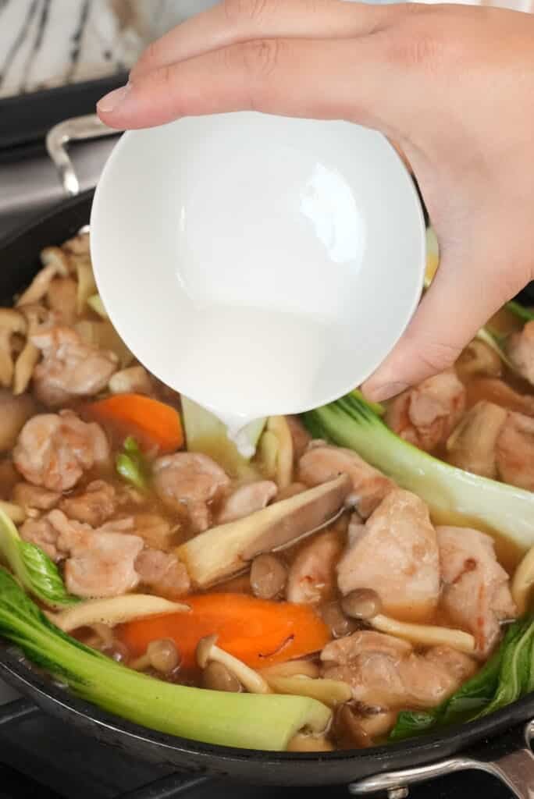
- the orange carrot at (233, 629) end-to-end length: 2.6 inches
- the white ceramic bowl est. width: 4.0 inches
- the white ceramic bowl distance from viewpoint: 15.8 inches
- the chicken piece at (394, 670) longest dimension: 1.8 inches
